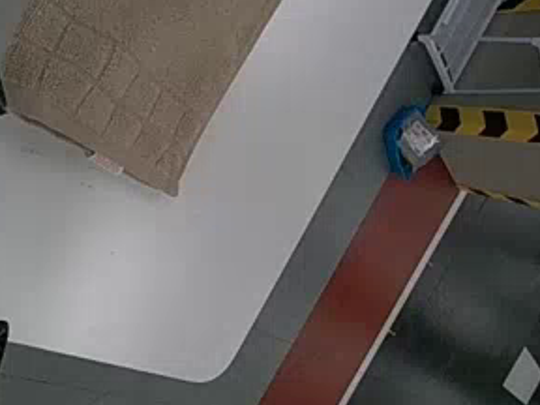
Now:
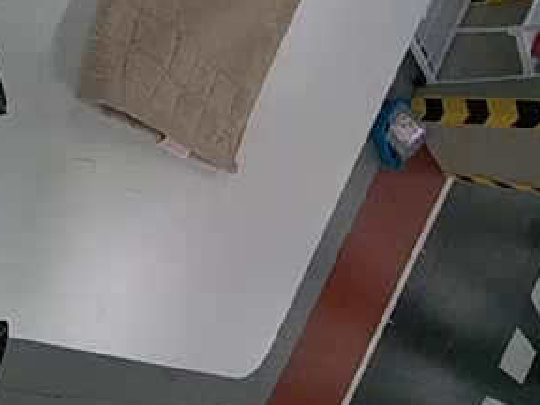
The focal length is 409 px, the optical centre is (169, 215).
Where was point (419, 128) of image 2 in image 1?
[432, 137]
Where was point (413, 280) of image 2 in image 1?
[417, 292]
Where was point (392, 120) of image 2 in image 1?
[405, 128]
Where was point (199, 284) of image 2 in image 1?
[158, 285]
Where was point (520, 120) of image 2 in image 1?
[538, 136]
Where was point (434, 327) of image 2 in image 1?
[436, 341]
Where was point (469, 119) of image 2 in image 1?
[485, 131]
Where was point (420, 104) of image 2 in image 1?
[436, 112]
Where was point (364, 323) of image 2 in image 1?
[363, 332]
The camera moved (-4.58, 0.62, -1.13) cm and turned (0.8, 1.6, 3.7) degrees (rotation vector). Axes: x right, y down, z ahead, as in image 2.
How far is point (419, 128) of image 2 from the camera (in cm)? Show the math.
Same point in image 1: (432, 137)
Lens distortion: small
Corrected for the turn = (432, 137) rotated by (-0.8, -1.6, -3.7) degrees = (410, 128)
Parallax in x = 410 - 419 = -9 px, too small to triangulate
Estimated depth ~ 192.6 cm
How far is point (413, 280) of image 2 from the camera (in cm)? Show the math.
Same point in image 1: (417, 292)
Lens distortion: small
Corrected for the turn = (417, 292) rotated by (-0.8, -1.6, -3.7) degrees = (407, 281)
Parallax in x = 407 - 413 = -6 px, too small to triangulate
Estimated depth ~ 272.0 cm
